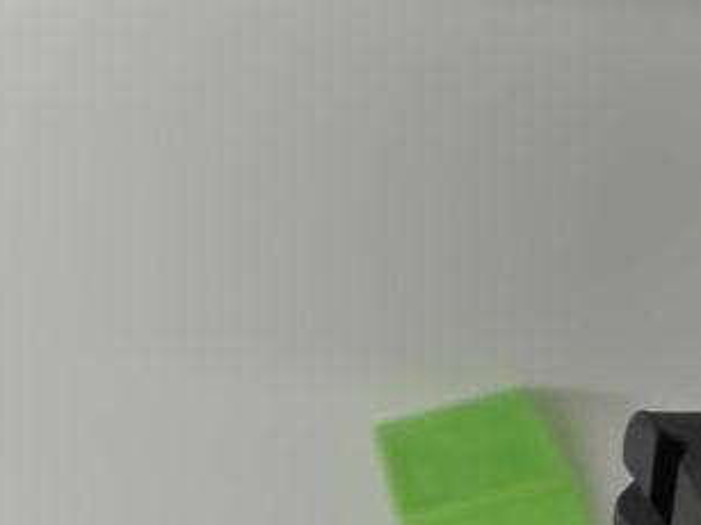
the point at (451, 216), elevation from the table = 0.000 metres
